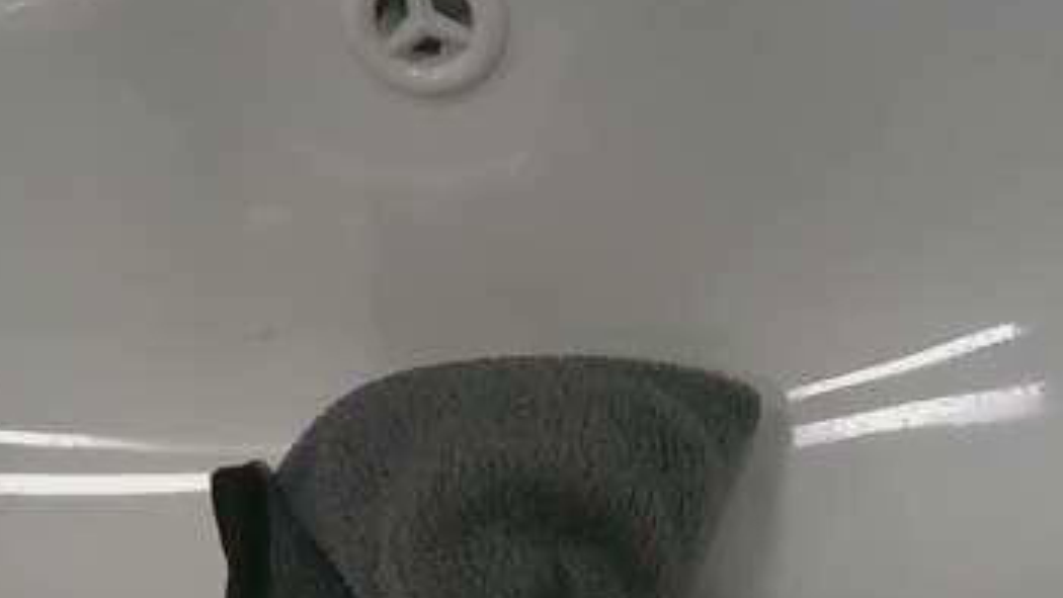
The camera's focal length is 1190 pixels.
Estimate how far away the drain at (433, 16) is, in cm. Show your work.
True size ~ 2.9 cm
Edges: (344, 16), (505, 16)
Size in pixels = 505 - 344 = 161 px
Depth = focal length * true size / size in pixels = 1190 * 2.9 / 161 = 21.4 cm
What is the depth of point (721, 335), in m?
0.225
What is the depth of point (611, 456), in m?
0.180
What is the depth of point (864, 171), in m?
0.203
